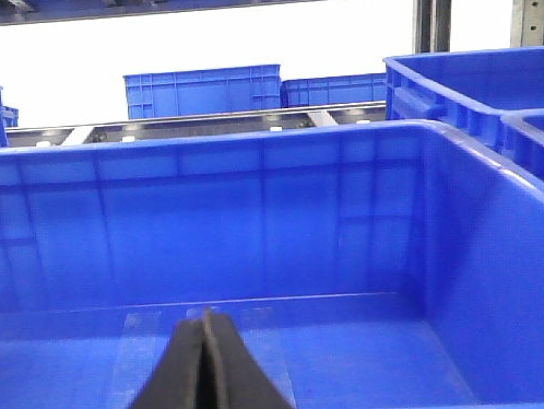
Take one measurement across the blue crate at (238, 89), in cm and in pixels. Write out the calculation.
Physical size ≈ 42.9 cm
Edges: (127, 97), (279, 86)
Apparent size = √((279 − 127)² + (97 − 86)²) = 152 px
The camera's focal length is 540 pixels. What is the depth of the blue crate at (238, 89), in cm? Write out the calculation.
Distance = focal length × physical size ÷ apparent size = 540 × 42.9 ÷ 152 = 152.4 cm
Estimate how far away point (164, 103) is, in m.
1.521
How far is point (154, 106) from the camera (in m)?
1.522
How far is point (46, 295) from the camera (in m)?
0.504
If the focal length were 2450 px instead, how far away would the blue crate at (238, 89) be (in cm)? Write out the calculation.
Distance = focal length × physical size ÷ apparent size = 2450 × 42.9 ÷ 152 = 691.5 cm
